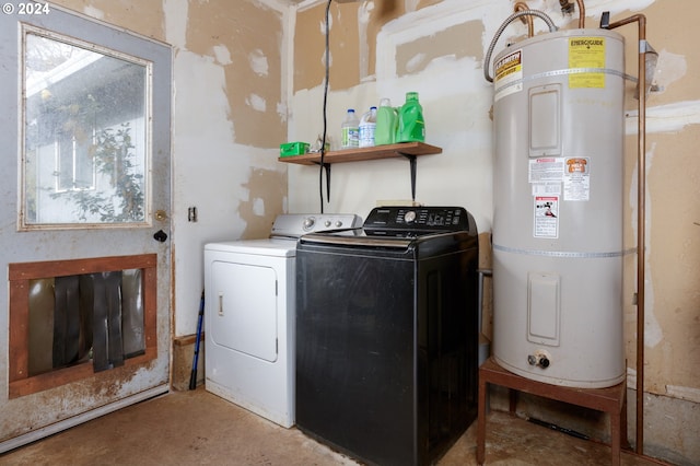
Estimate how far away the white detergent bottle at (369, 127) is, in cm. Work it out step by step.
Edges: (370, 106), (368, 146)
Physical size: about 23.7 cm
Size in pixels = sqrt((370 - 368)^2 + (146 - 106)^2) = 40 px
Focal length: about 370 px
Distance = focal length * physical size / size in pixels = 370 * 23.7 / 40 = 219.2 cm
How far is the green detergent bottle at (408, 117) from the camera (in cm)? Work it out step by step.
Edges: (410, 91), (410, 142)
Physical size: about 27.7 cm
Size in pixels = 142 - 91 = 51 px
Distance = focal length * physical size / size in pixels = 370 * 27.7 / 51 = 201.0 cm
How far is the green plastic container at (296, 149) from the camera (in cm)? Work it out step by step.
Edges: (279, 150), (309, 147)
Physical size: about 20.5 cm
Size in pixels = sqrt((309 - 279)^2 + (150 - 147)^2) = 30 px
Distance = focal length * physical size / size in pixels = 370 * 20.5 / 30 = 252.8 cm
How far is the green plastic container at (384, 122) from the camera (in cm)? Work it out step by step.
Edges: (388, 98), (384, 145)
Physical size: about 26.4 cm
Size in pixels = sqrt((388 - 384)^2 + (145 - 98)^2) = 47 px
Distance = focal length * physical size / size in pixels = 370 * 26.4 / 47 = 207.8 cm
